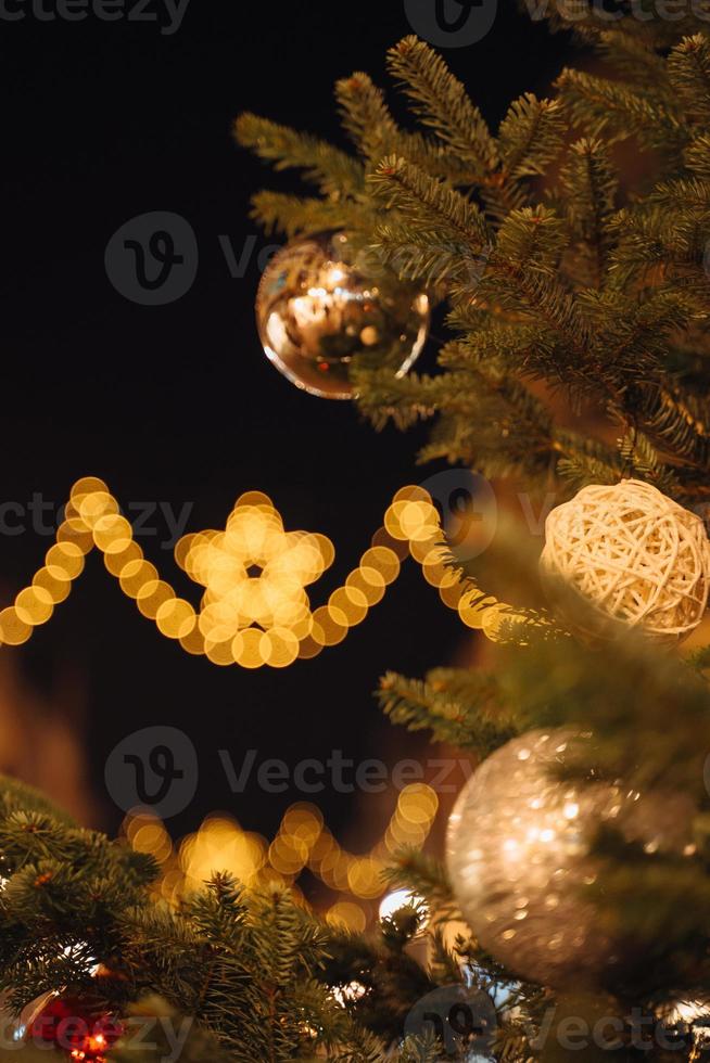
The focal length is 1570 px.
- Give me the width of the glittery silver ornament near <547, 856>, please. Give it in metres.
- Approx. 0.115m.
- In this picture, how far from the camera is the glittery silver ornament near <547, 856> (metres)?
- Approx. 0.728m.
- Estimate how far from the lens the fir branch near <443, 104> is. Give it in metres.
- Approx. 0.797m.
